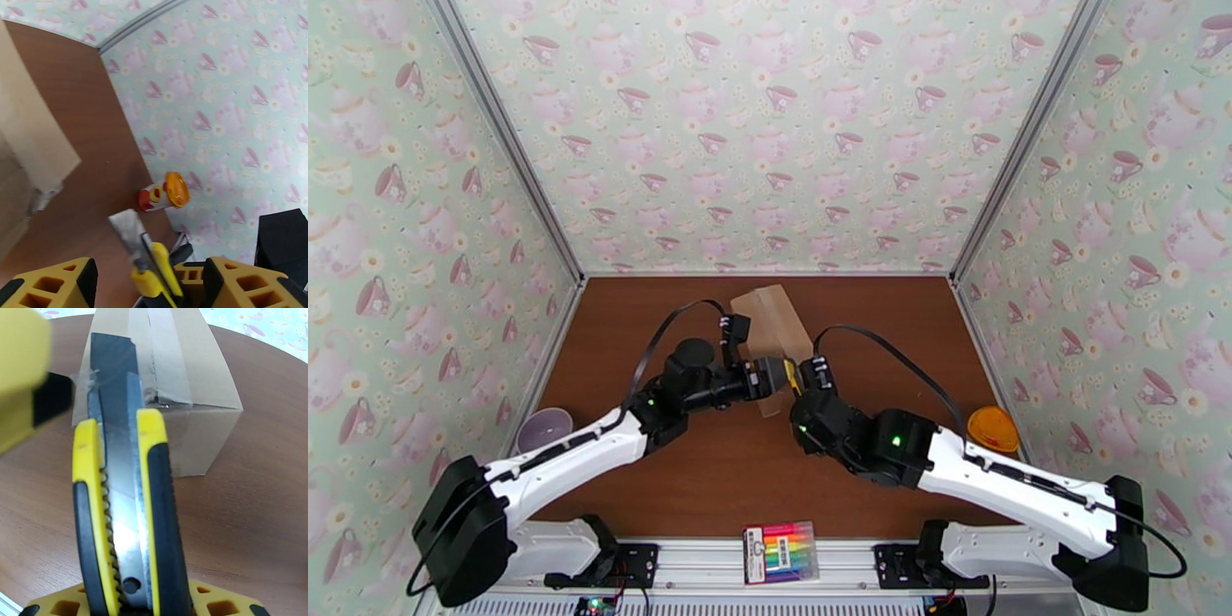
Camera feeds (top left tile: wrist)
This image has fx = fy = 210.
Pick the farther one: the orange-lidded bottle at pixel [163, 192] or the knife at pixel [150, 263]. That would be the orange-lidded bottle.
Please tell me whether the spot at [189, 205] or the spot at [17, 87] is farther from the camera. Probably the spot at [189, 205].
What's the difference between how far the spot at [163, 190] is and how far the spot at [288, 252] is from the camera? Estimated 42.2 cm.
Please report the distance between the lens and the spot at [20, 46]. 35.5 cm.
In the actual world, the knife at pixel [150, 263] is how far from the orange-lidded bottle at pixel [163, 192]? Just about 39.1 cm.
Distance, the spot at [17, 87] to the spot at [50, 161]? Just about 7.5 cm.
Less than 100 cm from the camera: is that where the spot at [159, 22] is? yes
